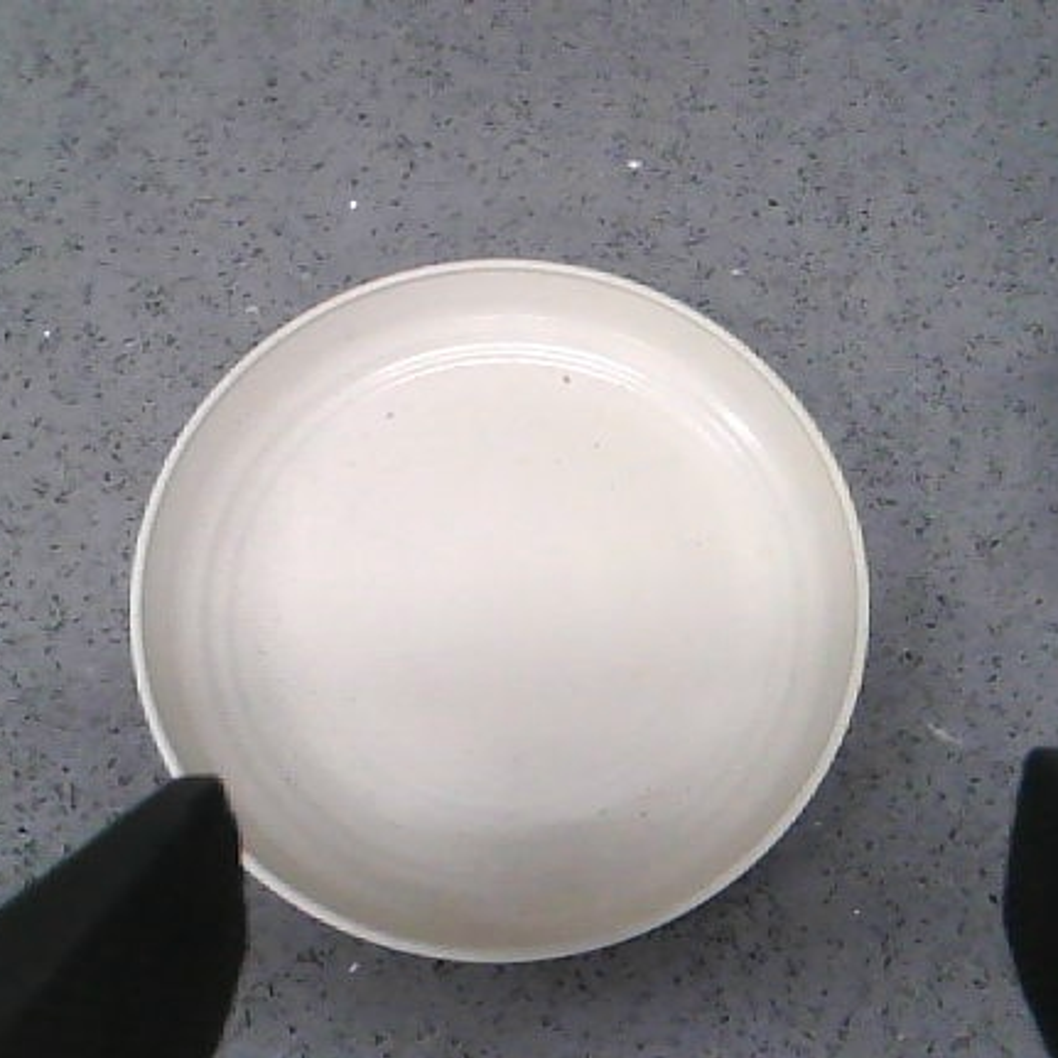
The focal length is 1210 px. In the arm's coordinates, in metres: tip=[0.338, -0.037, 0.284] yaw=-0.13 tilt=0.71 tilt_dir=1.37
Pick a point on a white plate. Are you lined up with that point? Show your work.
White plate: pixel (499, 578)
Going straight down, the gripper lands at: (556, 909)
Error right in the image ~ -0.018 m
Error up in the image ~ 0.092 m
Image right, in the arm's axes = (cos(yaw), sin(yaw)) = (cos(-0.13), sin(-0.13)) = (0.992, -0.130)
Image up, in the arm's axes = (-sin(yaw), cos(yaw)) = (0.130, 0.992)
Move = error right * image right + error up * image up = -0.018 * (0.992, -0.130) + 0.092 * (0.130, 0.992) = (-0.006, 0.094) m
Target = tip + move = (0.338, -0.037) + (-0.006, 0.094) = (0.332, 0.057) m
Distance to move = sqrt((-0.006)**2 + 0.094**2) = 0.094 m
Lined up (within 0.02 m)? 0.094 >= 0.02, so no
